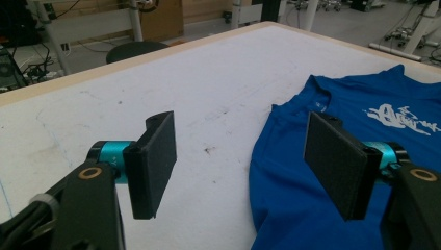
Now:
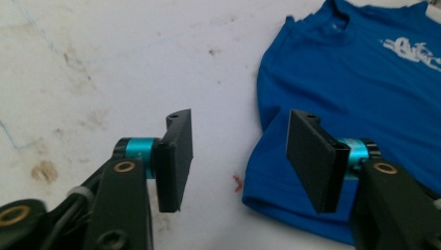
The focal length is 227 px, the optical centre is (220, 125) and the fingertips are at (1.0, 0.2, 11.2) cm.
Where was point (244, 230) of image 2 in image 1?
out of view
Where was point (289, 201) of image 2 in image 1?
out of view
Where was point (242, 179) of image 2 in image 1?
out of view
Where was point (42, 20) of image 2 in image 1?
[64, 140]
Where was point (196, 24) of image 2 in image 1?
[192, 123]
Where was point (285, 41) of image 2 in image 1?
[273, 129]
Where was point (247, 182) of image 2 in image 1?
out of view
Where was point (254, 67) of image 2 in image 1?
[246, 160]
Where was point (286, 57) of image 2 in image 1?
[275, 146]
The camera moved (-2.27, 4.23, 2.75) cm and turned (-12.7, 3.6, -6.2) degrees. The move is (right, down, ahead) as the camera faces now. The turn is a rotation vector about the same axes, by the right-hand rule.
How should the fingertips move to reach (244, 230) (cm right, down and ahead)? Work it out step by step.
Match in image 1: out of view, so can't triangulate
Estimated depth ≈ 13.1 cm
Right of the camera = (x - centre x) × depth / focal length = (244 - 220) × 13.1 / 227 = 1.4 cm
Down from the camera = (y - centre y) × depth / focal length = (230 - 125) × 13.1 / 227 = 6.1 cm
From the fingertips = (right, down, depth) - fingertips = (1.4, 6.1, 13.1) - (1.0, 0.2, 11.2) = (0.4, 5.9, 1.9) cm
Between the fingers? no
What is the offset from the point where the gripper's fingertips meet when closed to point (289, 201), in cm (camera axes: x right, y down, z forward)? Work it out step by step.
Match in image 1: out of view, so can't triangulate
Estimated depth ≈ 14.5 cm
Right of the camera = (x - centre x) × depth / focal length = (289 - 220) × 14.5 / 227 = 4.4 cm
Down from the camera = (y - centre y) × depth / focal length = (201 - 125) × 14.5 / 227 = 4.9 cm
From the fingertips = (right, down, depth) - fingertips = (4.4, 4.9, 14.5) - (1.0, 0.2, 11.2) = (3.4, 4.7, 3.3) cm
Between the fingers? no
